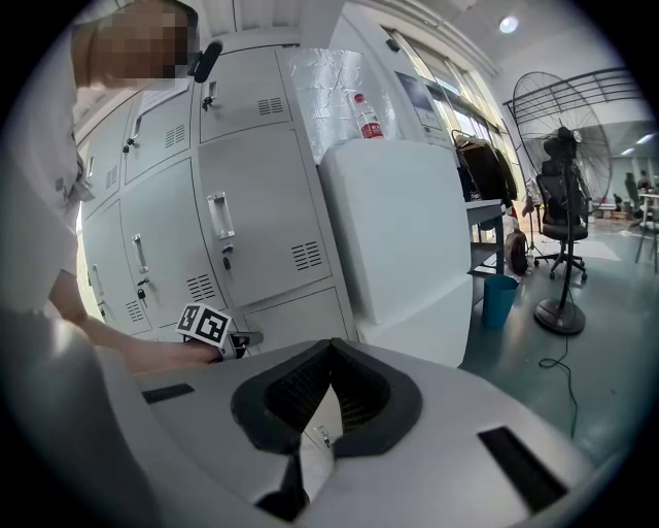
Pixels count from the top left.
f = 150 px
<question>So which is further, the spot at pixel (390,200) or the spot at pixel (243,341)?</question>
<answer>The spot at pixel (390,200)</answer>
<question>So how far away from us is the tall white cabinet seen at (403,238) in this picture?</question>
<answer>39.8 centimetres</answer>
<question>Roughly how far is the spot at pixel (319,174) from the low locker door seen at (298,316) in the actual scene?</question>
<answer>39.2 centimetres</answer>
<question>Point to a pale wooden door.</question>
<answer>Not in the image</answer>
